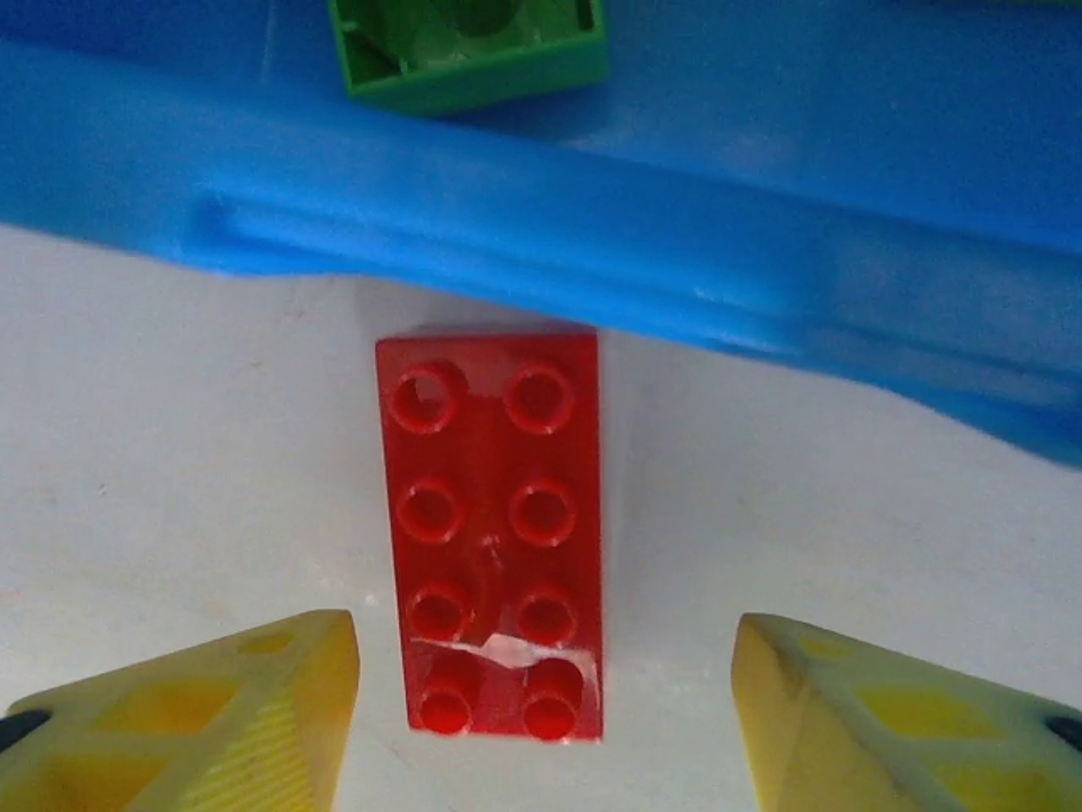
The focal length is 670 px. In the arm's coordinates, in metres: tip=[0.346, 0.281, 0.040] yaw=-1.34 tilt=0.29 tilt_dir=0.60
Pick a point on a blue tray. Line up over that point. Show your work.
Blue tray: pixel (508, 220)
Spot straight below the gripper: (548, 636)
Error right in the image ≈ 0.000 m
Error up in the image ≈ 0.056 m
Image right, in the arm's axes = (cos(yaw), sin(yaw)) = (cos(-1.34), sin(-1.34)) = (0.229, -0.973)
Image up, in the arm's axes = (-sin(yaw), cos(yaw)) = (0.973, 0.229)
Move = error right * image right + error up * image up = 0.000 * (0.229, -0.973) + 0.056 * (0.973, 0.229) = (0.054, 0.013) m
Target = tip + move = (0.346, 0.281) + (0.054, 0.013) = (0.400, 0.294) m
Length of the move = sqrt(0.054^2 + 0.013^2) = 0.056 m
Lined up before the move (within 0.02 m)? 0.056 >= 0.02, so no
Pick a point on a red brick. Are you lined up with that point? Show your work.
Red brick: pixel (491, 533)
Spot straight below the gripper: (548, 636)
Error right in the image ≈ -0.009 m
Error up in the image ≈ 0.015 m
Image right, in the arm's axes = (cos(yaw), sin(yaw)) = (cos(-1.34), sin(-1.34)) = (0.229, -0.973)
Image up, in the arm's axes = (-sin(yaw), cos(yaw)) = (0.973, 0.229)
Move = error right * image right + error up * image up = -0.009 * (0.229, -0.973) + 0.015 * (0.973, 0.229) = (0.013, 0.012) m
Target = tip + move = (0.346, 0.281) + (0.013, 0.012) = (0.359, 0.293) m
Length of the move = sqrt(0.013^2 + 0.012^2) = 0.018 m
Lined up (within 0.02 m)? 0.018 < 0.02, so yes
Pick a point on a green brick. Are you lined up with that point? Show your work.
Green brick: pixel (465, 51)
Spot straight below the gripper: (548, 636)
Error right in the image ≈ -0.012 m
Error up in the image ≈ 0.080 m
Image right, in the arm's axes = (cos(yaw), sin(yaw)) = (cos(-1.34), sin(-1.34)) = (0.229, -0.973)
Image up, in the arm's axes = (-sin(yaw), cos(yaw)) = (0.973, 0.229)
Move = error right * image right + error up * image up = -0.012 * (0.229, -0.973) + 0.080 * (0.973, 0.229) = (0.075, 0.030) m
Target = tip + move = (0.346, 0.281) + (0.075, 0.030) = (0.421, 0.311) m
Length of the move = sqrt(0.075^2 + 0.030^2) = 0.081 m
Lined up (within 0.02 m)? 0.081 >= 0.02, so no
